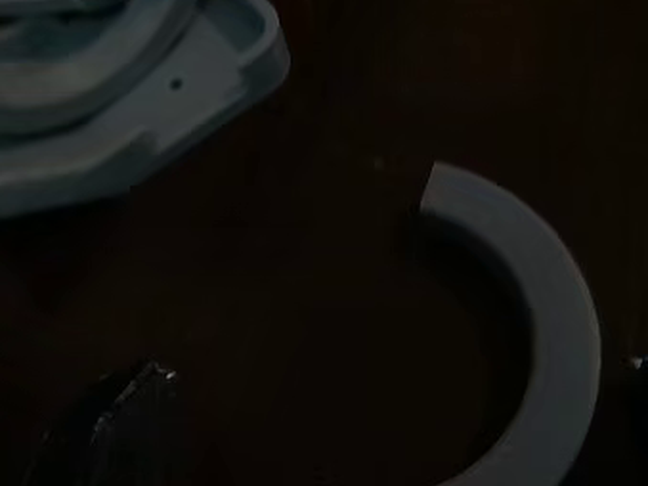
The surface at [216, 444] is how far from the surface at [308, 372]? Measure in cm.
1.9 centimetres
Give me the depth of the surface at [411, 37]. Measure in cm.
15.9 centimetres
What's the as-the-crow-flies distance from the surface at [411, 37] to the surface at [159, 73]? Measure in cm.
5.2 centimetres
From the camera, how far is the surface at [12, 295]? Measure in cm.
14.8 centimetres
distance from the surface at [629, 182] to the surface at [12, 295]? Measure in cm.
11.6 centimetres
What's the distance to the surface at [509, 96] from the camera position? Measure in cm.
14.7 centimetres
